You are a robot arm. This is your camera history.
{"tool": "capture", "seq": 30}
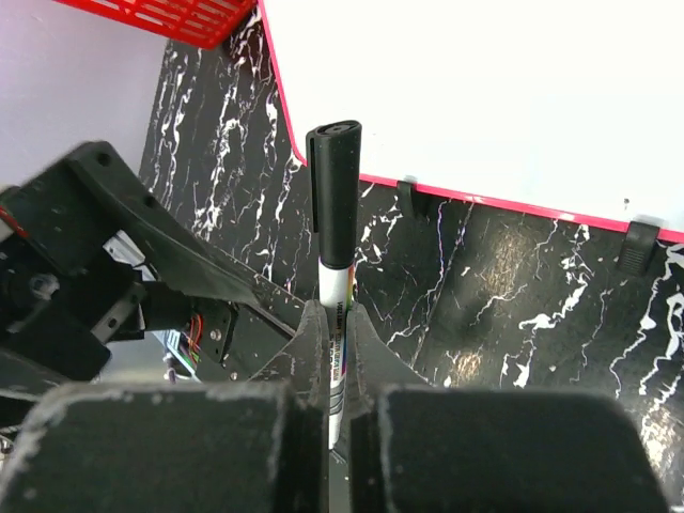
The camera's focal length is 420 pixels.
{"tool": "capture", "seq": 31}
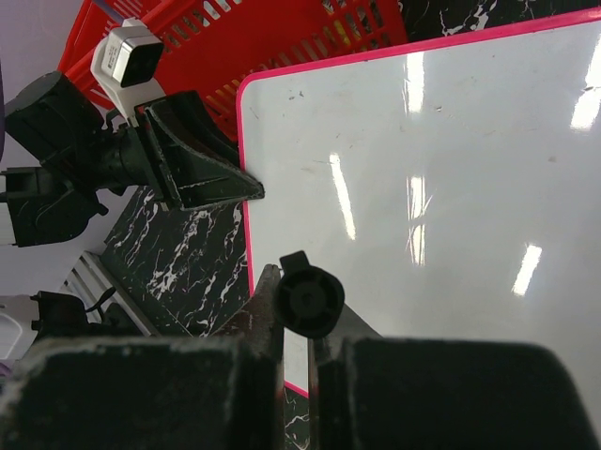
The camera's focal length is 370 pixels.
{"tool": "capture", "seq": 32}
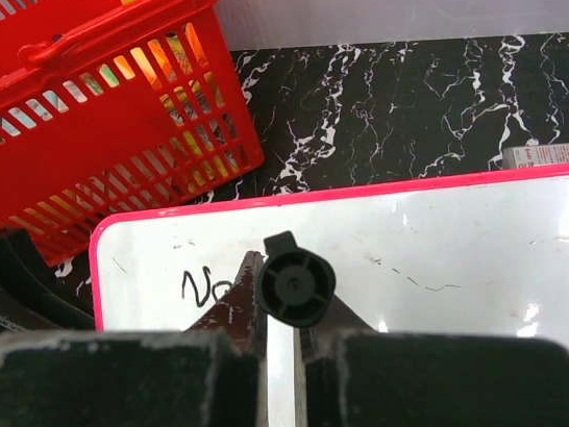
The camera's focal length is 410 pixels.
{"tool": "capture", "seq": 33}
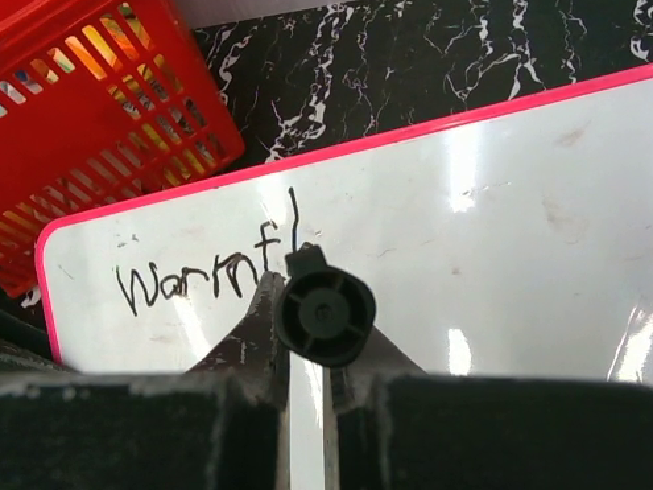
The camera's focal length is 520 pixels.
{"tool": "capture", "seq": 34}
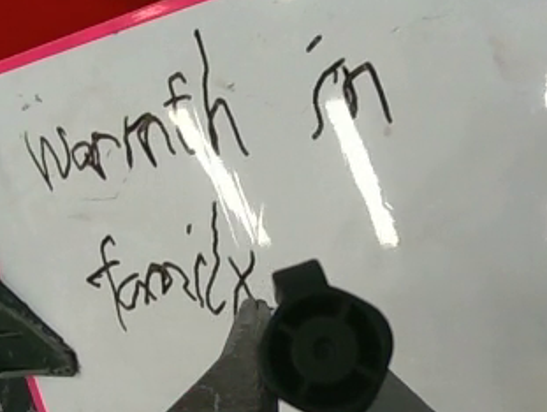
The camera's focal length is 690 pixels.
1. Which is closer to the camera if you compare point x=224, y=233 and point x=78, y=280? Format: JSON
{"estimate": "point x=224, y=233"}
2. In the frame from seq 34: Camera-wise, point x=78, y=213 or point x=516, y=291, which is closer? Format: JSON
{"estimate": "point x=516, y=291"}
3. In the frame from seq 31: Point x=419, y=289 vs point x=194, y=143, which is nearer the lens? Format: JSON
{"estimate": "point x=419, y=289"}
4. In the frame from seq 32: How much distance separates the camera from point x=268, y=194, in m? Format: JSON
{"estimate_m": 0.480}
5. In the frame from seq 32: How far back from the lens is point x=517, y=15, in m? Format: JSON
{"estimate_m": 0.486}
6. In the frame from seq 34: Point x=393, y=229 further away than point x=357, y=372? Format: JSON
{"estimate": true}
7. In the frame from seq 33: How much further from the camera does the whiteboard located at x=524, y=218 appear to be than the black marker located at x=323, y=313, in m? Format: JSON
{"estimate_m": 0.143}
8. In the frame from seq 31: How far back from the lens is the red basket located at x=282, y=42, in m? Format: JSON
{"estimate_m": 0.440}
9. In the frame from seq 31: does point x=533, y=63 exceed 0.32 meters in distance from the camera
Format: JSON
{"estimate": false}
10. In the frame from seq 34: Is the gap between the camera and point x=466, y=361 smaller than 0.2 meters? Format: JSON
{"estimate": false}
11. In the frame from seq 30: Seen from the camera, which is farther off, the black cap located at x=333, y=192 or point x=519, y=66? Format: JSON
{"estimate": "point x=519, y=66"}
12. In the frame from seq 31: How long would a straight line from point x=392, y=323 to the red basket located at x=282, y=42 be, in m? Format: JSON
{"estimate_m": 0.353}
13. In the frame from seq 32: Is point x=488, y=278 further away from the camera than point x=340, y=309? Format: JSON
{"estimate": true}
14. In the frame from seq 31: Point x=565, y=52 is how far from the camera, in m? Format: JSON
{"estimate_m": 0.181}
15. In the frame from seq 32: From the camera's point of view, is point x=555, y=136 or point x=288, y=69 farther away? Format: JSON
{"estimate": "point x=288, y=69"}
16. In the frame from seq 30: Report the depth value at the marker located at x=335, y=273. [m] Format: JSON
{"estimate_m": 0.134}
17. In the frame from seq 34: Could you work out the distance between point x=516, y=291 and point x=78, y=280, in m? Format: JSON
{"estimate_m": 0.218}
